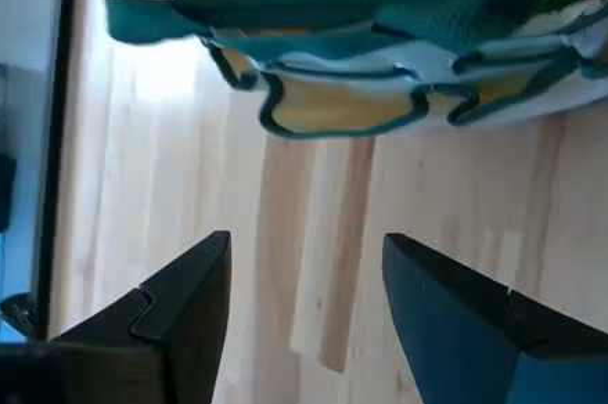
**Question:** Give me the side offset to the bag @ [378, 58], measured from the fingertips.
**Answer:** 1.1 inches to the right.

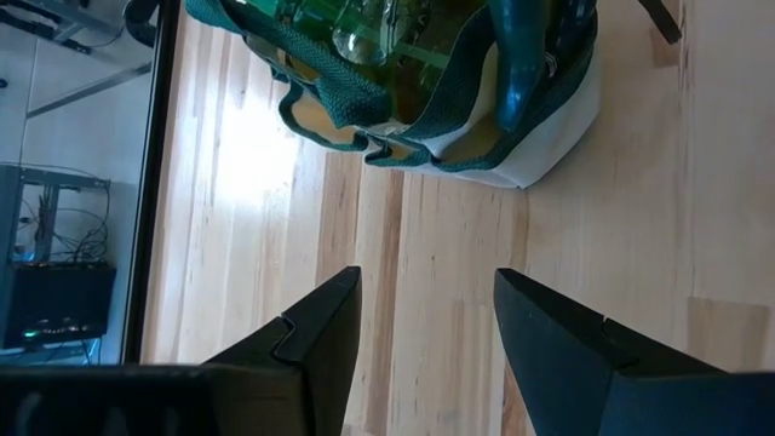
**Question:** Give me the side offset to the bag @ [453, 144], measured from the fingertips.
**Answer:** 0.6 inches to the right.

